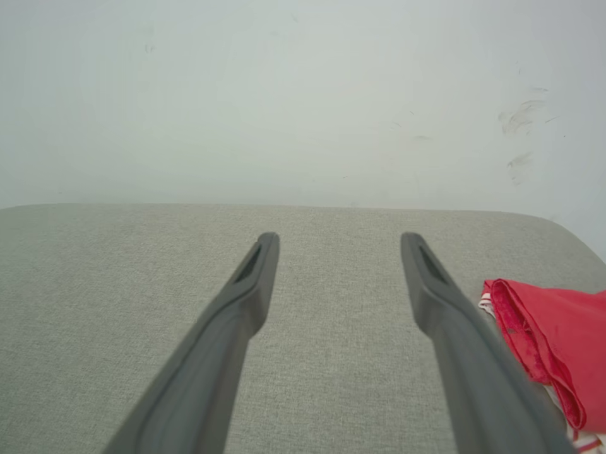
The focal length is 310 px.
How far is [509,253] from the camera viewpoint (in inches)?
14.67

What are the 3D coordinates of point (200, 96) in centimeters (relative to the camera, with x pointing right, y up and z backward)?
(-21.1, 27.1, -65.8)

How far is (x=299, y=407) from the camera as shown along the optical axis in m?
0.239

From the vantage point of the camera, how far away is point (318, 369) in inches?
10.31

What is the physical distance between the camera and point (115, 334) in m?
0.316

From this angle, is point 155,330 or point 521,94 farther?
point 521,94

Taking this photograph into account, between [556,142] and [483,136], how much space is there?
148 millimetres

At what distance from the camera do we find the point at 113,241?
470 millimetres

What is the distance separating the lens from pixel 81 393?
0.270 meters

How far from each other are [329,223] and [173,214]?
0.267 m

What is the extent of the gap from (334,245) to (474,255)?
0.593 feet

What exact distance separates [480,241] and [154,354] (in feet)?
1.320

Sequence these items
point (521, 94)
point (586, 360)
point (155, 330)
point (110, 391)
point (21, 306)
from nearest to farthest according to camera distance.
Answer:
point (586, 360) < point (110, 391) < point (155, 330) < point (21, 306) < point (521, 94)

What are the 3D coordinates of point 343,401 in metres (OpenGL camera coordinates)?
(0.031, -0.136, -0.238)

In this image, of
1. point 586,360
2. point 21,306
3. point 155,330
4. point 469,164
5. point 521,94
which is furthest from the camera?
point 469,164

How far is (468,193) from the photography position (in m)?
0.650

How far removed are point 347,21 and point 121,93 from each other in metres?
0.497

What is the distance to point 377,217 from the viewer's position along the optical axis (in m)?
0.481

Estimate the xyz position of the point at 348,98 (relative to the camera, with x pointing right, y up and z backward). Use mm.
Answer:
(91, 258, -602)

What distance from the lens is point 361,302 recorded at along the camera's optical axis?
317 mm

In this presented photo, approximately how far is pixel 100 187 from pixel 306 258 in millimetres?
694

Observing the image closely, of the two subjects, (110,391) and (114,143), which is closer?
(110,391)

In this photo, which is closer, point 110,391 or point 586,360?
point 586,360
